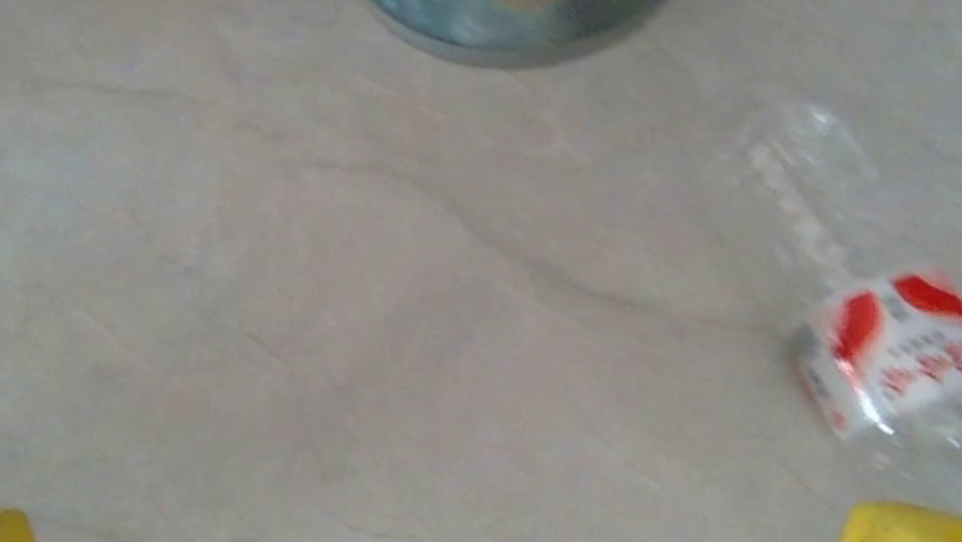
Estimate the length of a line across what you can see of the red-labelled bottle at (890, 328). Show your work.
Real span ≈ 6.8 cm
Opposite edges: (802, 381), (957, 290)
Apparent span = sqrt((957 - 802)^2 + (381 - 290)^2) = 180 px
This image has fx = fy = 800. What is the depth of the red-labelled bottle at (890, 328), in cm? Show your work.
Depth = focal length * real span / apparent span = 800 * 6.8 / 180 = 30.2 cm
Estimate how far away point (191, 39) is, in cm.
49.8
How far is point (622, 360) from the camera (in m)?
0.374
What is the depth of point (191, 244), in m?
0.436
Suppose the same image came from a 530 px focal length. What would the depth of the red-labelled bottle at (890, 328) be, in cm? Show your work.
Depth = focal length * real span / apparent span = 530 * 6.8 / 180 = 20.0 cm
